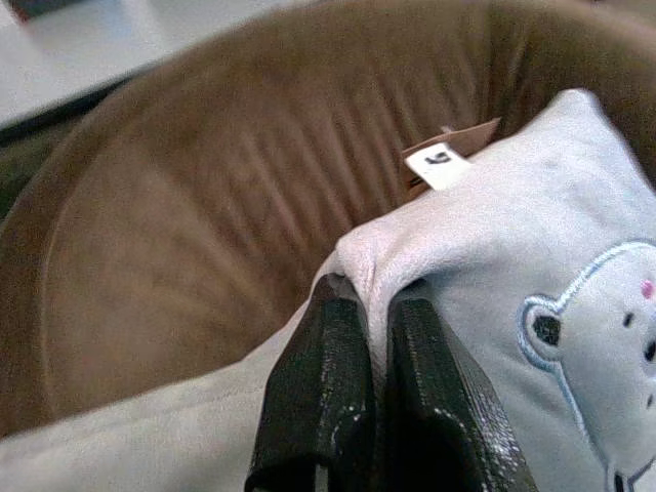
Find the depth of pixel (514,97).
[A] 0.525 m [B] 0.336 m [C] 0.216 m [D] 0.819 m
[A]
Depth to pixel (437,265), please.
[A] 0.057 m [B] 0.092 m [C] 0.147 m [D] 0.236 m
[B]
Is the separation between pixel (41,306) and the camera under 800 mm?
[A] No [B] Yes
[B]
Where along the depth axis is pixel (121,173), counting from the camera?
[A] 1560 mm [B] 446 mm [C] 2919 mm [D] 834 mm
[B]
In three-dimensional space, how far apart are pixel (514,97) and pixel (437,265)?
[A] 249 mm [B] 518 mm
[B]
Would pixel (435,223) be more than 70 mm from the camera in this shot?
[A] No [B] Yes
[B]
